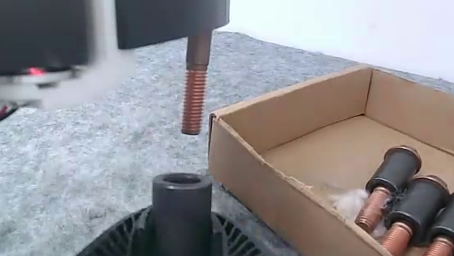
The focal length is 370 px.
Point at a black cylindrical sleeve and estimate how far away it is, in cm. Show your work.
Pixel: (180, 250)
Edges: (154, 235), (211, 237)
Size in pixels = sqrt((211 - 154)^2 + (237 - 235)^2) = 57 px
Physical size ≈ 1.8 cm
Distance = focal length * physical size / size in pixels = 370 * 1.8 / 57 = 11.7 cm
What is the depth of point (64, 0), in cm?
7.6
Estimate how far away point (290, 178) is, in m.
0.180
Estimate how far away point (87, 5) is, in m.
0.079
